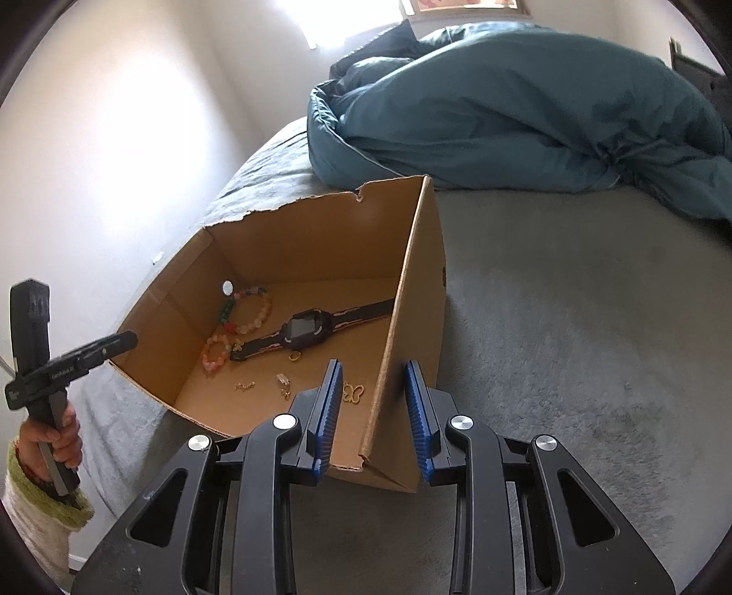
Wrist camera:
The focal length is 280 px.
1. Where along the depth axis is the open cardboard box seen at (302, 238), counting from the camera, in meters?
Looks like 0.301 m.
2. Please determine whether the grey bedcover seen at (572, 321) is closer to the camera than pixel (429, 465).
Nope
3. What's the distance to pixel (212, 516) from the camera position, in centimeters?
Close to 4.7 cm.
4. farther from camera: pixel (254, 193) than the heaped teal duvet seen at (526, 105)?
Yep
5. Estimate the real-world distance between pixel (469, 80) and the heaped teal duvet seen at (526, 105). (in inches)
They're about 3.7 in apart.
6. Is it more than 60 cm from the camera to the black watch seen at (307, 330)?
Nope
